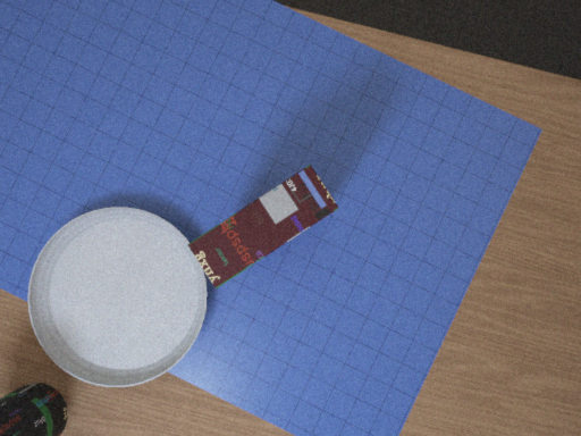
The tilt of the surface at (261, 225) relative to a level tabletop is 0°.
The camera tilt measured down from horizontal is 88°.
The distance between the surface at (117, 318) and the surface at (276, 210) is 24 cm.
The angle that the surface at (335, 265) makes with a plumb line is 90°.
